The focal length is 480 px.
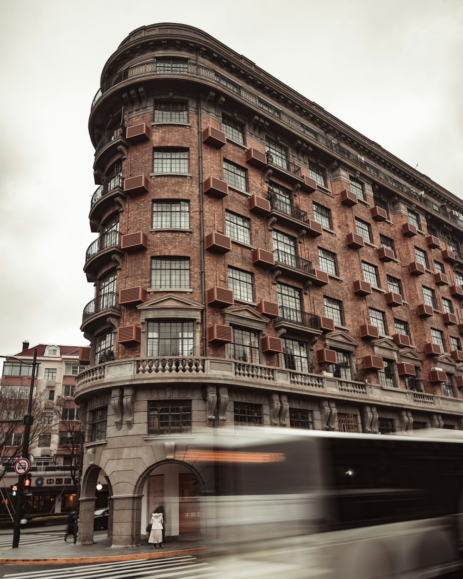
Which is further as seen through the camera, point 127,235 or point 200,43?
point 200,43

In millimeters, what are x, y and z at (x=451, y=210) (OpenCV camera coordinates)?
(23278, -8298, 50312)

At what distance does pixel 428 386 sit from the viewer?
36.9 m

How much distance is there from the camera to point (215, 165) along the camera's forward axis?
2908cm

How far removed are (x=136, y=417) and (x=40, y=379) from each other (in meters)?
45.7

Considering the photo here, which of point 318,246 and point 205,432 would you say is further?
point 318,246

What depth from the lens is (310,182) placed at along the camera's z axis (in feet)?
112

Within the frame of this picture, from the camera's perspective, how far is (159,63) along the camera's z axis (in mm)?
30359

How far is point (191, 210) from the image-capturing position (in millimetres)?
27141

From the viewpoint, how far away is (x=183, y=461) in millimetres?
20594

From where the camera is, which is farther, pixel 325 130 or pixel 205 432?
pixel 325 130

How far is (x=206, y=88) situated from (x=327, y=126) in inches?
500

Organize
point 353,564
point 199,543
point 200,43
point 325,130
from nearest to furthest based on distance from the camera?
point 353,564, point 199,543, point 200,43, point 325,130

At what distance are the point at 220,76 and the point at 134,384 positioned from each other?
2101 cm

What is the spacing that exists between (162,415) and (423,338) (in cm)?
2428

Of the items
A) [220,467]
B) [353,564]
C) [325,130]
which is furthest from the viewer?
[325,130]

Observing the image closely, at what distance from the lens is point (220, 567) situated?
945 cm

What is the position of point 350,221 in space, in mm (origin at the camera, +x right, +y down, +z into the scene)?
(9133, -5216, 36594)

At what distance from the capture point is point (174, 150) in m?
28.6

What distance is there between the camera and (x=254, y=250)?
2853 cm

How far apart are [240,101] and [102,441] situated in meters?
22.3

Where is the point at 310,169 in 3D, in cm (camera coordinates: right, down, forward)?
(607, -923, 3656)

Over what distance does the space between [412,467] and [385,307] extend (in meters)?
26.9
